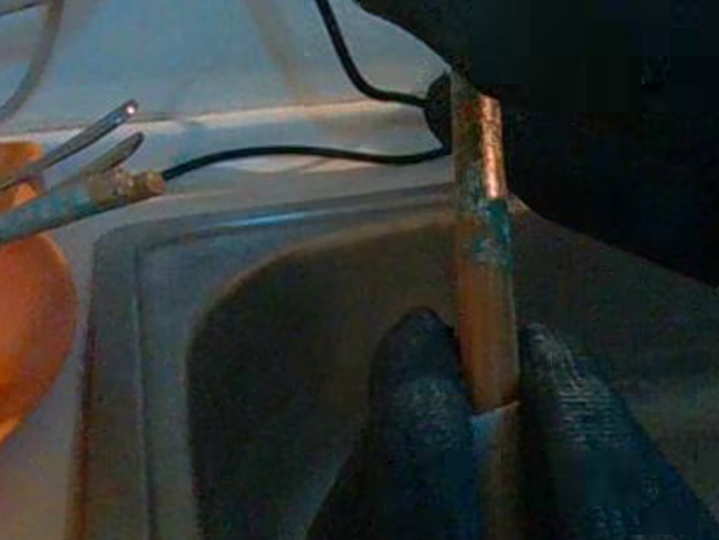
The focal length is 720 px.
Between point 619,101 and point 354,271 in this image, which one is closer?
point 619,101

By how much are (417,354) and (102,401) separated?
196 millimetres

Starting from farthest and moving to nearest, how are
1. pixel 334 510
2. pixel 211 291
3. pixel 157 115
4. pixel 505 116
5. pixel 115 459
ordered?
pixel 157 115
pixel 211 291
pixel 115 459
pixel 505 116
pixel 334 510

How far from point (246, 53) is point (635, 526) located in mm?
404

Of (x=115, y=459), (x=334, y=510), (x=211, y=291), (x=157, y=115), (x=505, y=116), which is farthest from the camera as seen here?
(x=157, y=115)

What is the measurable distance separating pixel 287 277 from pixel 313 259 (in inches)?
0.72

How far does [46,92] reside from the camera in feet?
1.322

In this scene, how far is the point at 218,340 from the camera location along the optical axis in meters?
0.311

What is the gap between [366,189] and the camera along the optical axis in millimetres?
422

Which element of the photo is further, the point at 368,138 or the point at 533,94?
the point at 368,138

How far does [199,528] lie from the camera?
0.203 metres

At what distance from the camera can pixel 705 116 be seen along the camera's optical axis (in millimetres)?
76

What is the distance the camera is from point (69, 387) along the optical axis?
26.2 cm

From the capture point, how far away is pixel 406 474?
6.3 centimetres

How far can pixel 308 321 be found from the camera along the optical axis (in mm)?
366

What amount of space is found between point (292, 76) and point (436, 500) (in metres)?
0.403

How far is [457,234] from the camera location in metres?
0.096

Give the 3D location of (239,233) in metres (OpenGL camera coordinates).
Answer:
(-0.061, 0.018, -0.372)

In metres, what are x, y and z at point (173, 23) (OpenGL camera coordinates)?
(-0.101, 0.134, -0.404)

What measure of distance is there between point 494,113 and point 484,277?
0.029 metres

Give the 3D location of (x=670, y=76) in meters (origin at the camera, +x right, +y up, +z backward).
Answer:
(0.033, 0.021, -0.074)

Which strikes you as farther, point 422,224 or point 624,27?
point 422,224

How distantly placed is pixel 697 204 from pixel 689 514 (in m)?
0.046
